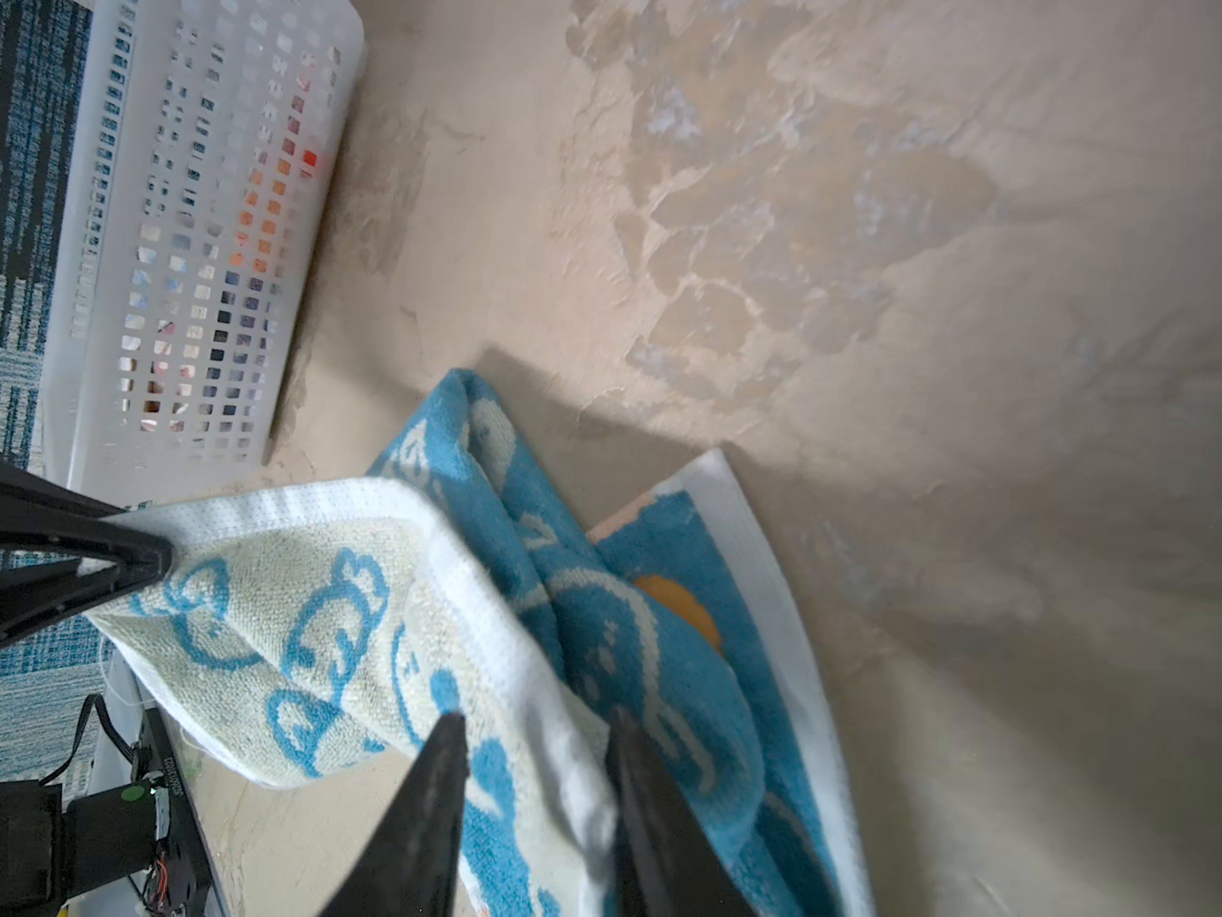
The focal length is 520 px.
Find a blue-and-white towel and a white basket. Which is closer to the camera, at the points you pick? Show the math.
Blue-and-white towel: at (354, 606), depth ~ 18.5 cm
White basket: at (217, 87), depth ~ 24.8 cm
Comparison: 18.5 < 24.8
Answer: blue-and-white towel
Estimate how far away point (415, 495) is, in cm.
16.3
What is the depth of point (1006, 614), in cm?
10.1
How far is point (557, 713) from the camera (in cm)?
9.9
